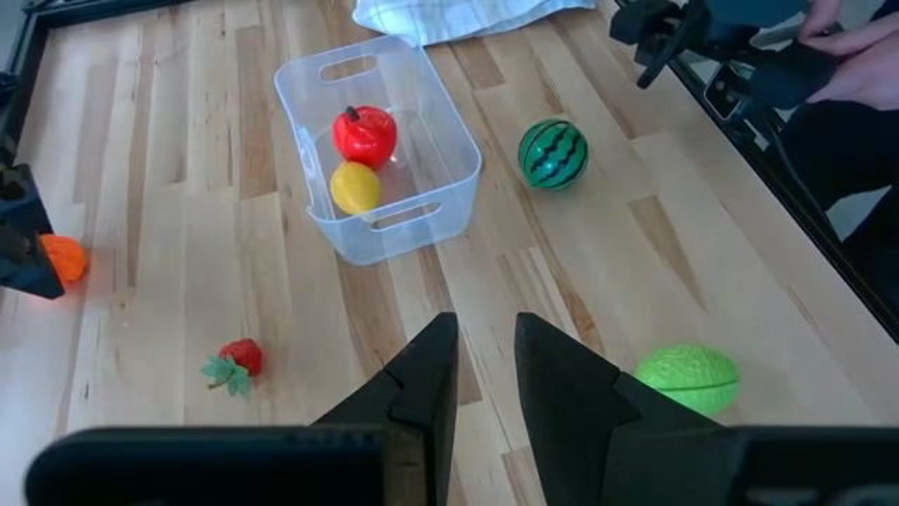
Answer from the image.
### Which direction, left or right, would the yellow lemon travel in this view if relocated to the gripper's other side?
right

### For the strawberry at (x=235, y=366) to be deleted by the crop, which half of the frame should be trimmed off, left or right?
left

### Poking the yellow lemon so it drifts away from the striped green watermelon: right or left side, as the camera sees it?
right

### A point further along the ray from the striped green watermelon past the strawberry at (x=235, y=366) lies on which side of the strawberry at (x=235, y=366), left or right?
left

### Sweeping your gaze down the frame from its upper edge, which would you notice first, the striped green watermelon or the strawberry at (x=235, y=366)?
the striped green watermelon

